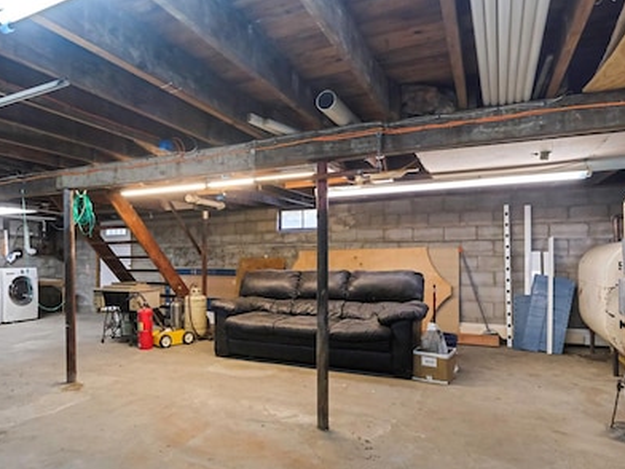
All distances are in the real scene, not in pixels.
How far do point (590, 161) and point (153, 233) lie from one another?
6954mm

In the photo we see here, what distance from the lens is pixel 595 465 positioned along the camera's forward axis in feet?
8.97

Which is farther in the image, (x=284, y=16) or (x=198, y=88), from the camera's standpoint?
(x=198, y=88)

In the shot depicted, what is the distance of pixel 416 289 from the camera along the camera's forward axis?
5.23 m

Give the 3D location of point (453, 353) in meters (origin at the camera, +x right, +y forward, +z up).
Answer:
(1.30, 4.43, -1.16)

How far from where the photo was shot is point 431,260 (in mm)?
6277

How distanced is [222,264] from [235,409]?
176 inches

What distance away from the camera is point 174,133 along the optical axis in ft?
11.1

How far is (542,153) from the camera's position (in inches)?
146

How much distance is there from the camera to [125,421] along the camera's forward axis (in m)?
2.90

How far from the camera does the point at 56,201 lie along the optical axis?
613 cm

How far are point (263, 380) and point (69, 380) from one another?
1.86m

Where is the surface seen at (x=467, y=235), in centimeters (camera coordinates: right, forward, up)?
(197, 623, -4)

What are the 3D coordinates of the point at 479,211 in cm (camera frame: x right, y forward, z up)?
(210, 621, 27)

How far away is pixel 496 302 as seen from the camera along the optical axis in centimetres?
608

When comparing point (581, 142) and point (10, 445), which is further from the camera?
point (581, 142)

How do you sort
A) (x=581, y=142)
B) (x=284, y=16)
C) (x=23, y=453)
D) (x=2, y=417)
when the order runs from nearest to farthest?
(x=284, y=16)
(x=23, y=453)
(x=2, y=417)
(x=581, y=142)

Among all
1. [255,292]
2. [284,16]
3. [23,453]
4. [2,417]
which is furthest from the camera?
[255,292]

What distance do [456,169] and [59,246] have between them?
863 centimetres

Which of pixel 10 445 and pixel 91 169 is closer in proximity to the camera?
pixel 10 445

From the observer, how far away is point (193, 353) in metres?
5.13

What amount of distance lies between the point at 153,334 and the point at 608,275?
492 cm

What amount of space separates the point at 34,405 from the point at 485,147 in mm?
3982
